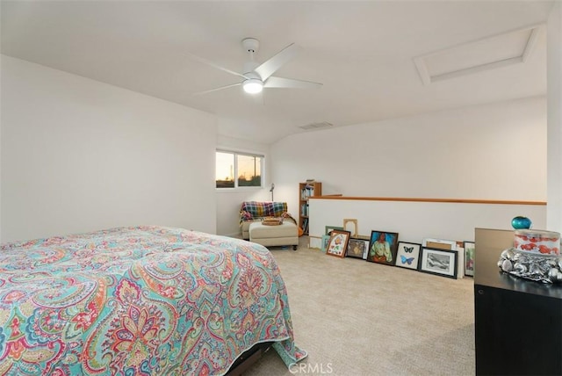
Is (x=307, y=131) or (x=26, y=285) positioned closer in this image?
(x=26, y=285)

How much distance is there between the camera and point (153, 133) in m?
3.33

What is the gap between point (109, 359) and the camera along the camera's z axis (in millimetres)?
871

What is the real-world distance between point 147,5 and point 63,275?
5.76 feet

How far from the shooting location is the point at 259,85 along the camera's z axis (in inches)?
85.8

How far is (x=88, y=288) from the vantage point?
0.95 m

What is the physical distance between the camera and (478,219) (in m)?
3.10

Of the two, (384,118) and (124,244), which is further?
(384,118)

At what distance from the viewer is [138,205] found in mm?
3182

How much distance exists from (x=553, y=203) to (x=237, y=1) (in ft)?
8.29

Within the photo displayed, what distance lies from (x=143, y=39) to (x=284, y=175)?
4171 mm

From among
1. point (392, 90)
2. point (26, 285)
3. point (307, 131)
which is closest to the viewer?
point (26, 285)

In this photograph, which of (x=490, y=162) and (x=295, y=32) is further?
(x=490, y=162)

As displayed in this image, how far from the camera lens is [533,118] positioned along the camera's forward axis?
3.55 metres

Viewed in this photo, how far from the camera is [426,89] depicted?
3279mm

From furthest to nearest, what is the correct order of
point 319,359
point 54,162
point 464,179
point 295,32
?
point 464,179, point 54,162, point 295,32, point 319,359

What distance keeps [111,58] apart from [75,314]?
95.9 inches

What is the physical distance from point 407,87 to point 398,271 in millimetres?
2326

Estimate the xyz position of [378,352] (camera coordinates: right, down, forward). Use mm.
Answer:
(632, 1073, 1643)

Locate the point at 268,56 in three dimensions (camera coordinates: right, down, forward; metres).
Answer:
(-0.12, -1.25, 2.39)

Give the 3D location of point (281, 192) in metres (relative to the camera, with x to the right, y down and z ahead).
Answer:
(0.01, 0.11, 6.00)

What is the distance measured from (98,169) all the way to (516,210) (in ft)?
15.9

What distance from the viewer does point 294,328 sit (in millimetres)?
1924
